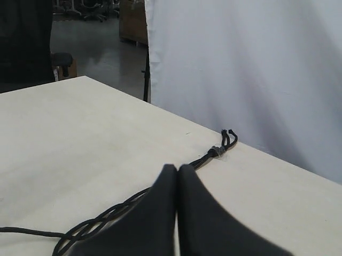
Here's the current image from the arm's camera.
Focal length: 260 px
Q1. need distance the dim grey floor @ (96, 43) to the spot at (133, 12)
[A] 0.4 metres [B] 0.6 metres [C] 0.9 metres
A1. [C]

Q2. Determine whether the dim grey floor @ (96, 43) is positioned at a distance of less than 10 metres from the camera.
[A] No [B] Yes
A2. [B]

Q3. Work out how far the spot at (129, 16) is from the camera's viewpoint.
[A] 4.3 metres [B] 2.5 metres
A3. [A]

Q4. How do the spot at (225, 201) and the spot at (74, 50) compare, which is closer to the camera?
[A] the spot at (225, 201) [B] the spot at (74, 50)
A4. [A]

Q5. What is the distance between the camera and the spot at (133, 12)?
[A] 10.0 metres [B] 4.2 metres [C] 2.7 metres [D] 6.5 metres
A5. [B]

Q6. Guess how far the spot at (315, 66) is from the lens.
[A] 0.8 metres [B] 0.3 metres [C] 1.5 metres [D] 0.5 metres
A6. [A]

Q7. How far apart are the spot at (225, 201) and the spot at (98, 37) in real space, point to point?
[A] 14.0 metres [B] 23.4 metres [C] 5.0 metres [D] 8.4 metres
A7. [C]

